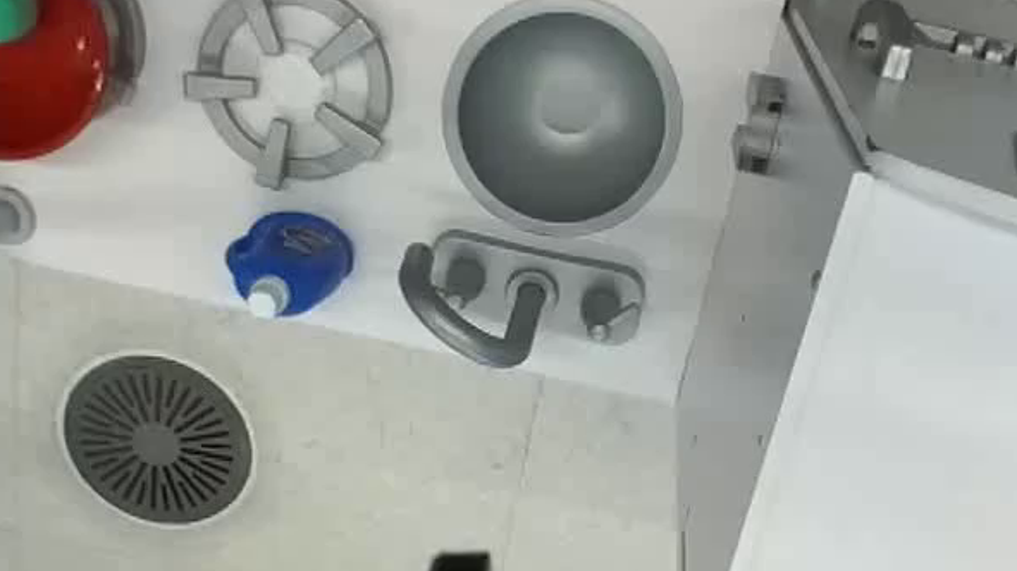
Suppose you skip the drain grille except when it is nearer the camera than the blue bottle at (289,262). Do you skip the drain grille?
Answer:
yes
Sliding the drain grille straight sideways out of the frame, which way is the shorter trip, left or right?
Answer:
left
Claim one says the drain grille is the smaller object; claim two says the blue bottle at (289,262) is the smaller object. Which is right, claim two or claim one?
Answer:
claim two
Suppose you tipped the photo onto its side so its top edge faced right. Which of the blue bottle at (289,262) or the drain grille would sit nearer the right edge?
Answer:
the blue bottle
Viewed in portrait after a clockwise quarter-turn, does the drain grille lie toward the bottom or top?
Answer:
top
